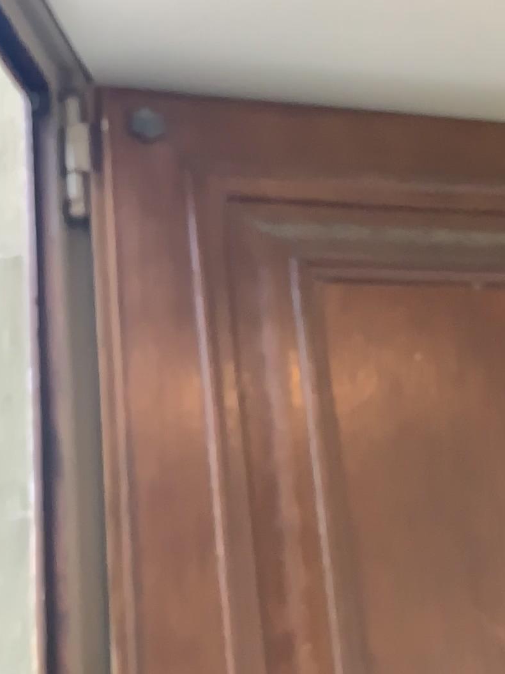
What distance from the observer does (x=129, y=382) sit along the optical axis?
1656 mm

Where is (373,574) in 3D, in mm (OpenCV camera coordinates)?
(190, 369, 1595)

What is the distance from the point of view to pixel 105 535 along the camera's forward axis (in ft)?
5.20

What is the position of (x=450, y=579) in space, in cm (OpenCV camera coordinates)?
(32, 38, 162)

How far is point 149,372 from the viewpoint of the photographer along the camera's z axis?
5.44 ft

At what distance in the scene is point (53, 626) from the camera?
1.63 metres

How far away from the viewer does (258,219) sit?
1822 millimetres

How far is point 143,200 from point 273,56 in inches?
15.0

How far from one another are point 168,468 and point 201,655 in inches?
11.4

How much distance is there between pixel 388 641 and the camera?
5.10 feet

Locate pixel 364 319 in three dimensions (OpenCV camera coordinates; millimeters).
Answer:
(191, -29, 1777)

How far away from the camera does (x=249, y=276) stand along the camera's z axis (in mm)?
1775

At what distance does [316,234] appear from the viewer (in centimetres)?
183

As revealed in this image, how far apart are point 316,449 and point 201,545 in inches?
9.5

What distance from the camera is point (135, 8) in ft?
5.87
